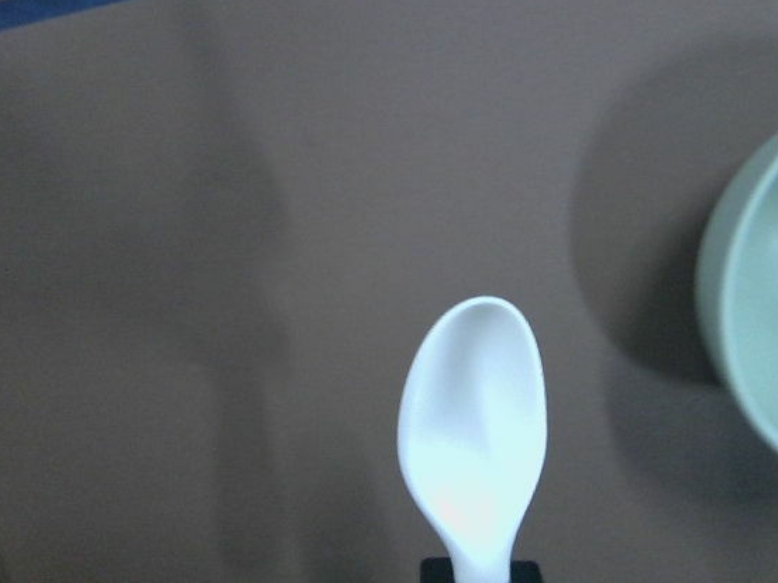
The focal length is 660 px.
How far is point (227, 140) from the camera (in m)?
0.232
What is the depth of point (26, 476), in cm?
24.1
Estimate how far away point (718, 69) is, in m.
0.249
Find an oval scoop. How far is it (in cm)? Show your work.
Pixel: (472, 407)
Edge pixels: (398, 440), (546, 440)
Size in pixels = 546 - 398 = 148 px
Physical size ≈ 3.5 cm
Depth = focal length × physical size / size in pixels = 660 × 3.5 / 148 = 15.6 cm
